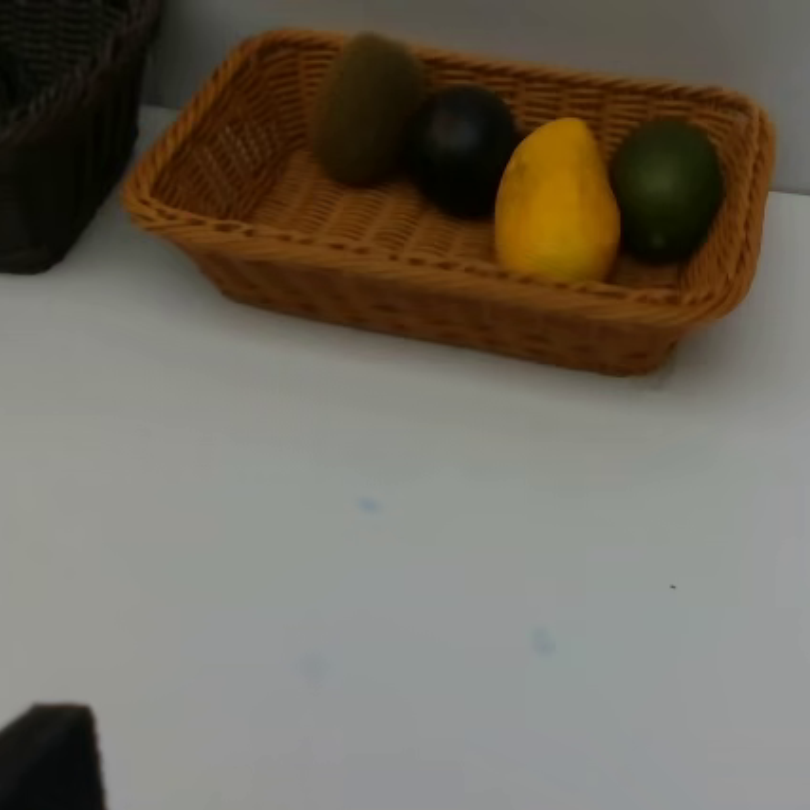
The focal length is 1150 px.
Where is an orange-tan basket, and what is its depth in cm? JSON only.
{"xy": [230, 188], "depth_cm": 62.3}
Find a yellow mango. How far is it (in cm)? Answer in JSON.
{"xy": [554, 209], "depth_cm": 55.7}
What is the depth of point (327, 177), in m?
0.67
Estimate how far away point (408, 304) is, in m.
0.56
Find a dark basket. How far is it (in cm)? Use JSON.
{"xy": [2, 190], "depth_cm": 56.4}
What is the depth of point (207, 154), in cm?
60.5
